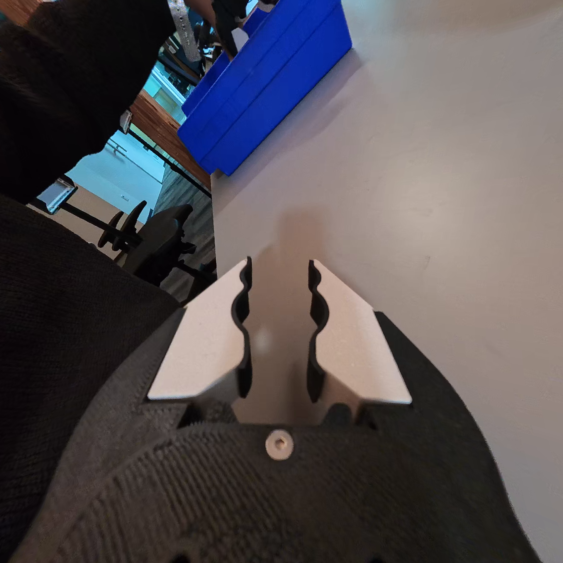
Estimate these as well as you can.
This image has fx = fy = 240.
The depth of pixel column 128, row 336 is 27.1 centimetres.
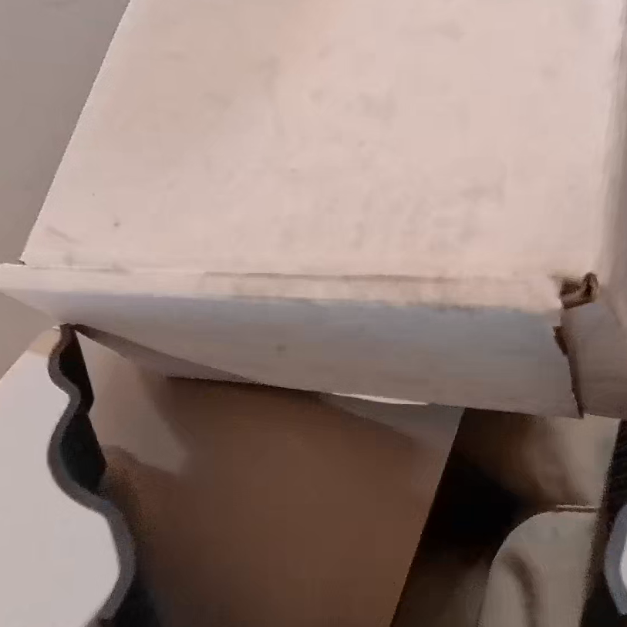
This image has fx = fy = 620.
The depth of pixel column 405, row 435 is 15.8 centimetres.
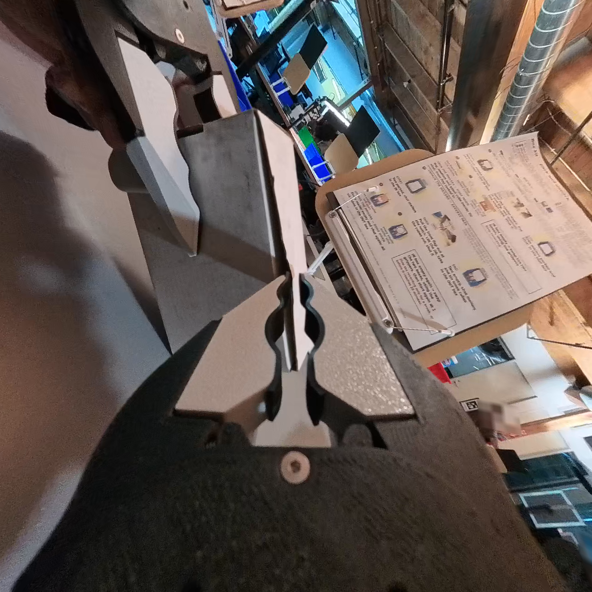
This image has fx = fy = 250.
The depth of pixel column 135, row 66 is 12.0 centimetres.
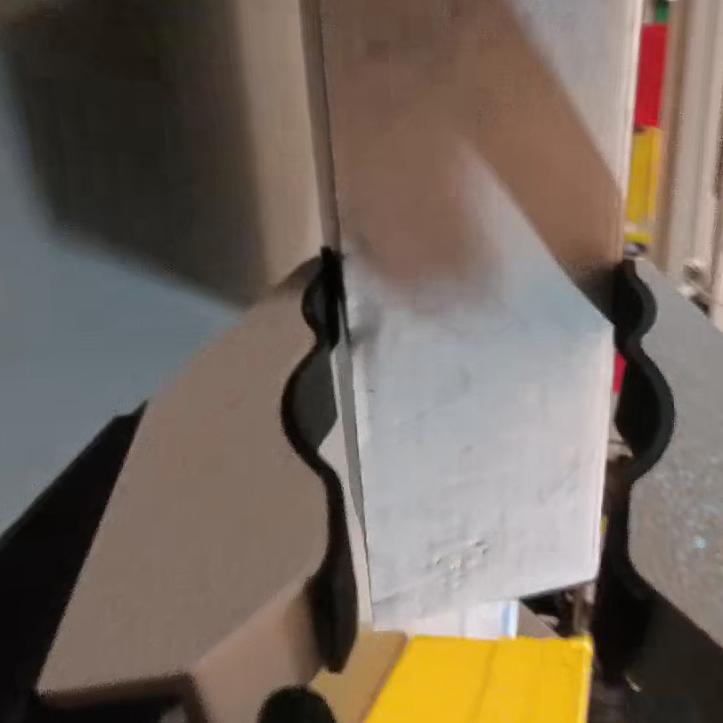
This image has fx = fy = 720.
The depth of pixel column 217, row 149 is 19.9 centimetres.
